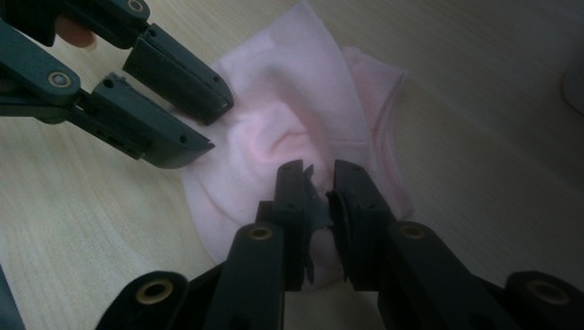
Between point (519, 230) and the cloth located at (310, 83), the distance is 3.6 in.
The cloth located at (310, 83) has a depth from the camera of 4.0 in.
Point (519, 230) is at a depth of 4.2 in.
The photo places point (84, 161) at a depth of 5.6 in.
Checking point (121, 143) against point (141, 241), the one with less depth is point (121, 143).
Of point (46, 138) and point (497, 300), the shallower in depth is point (497, 300).
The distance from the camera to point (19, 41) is 2.9 in.
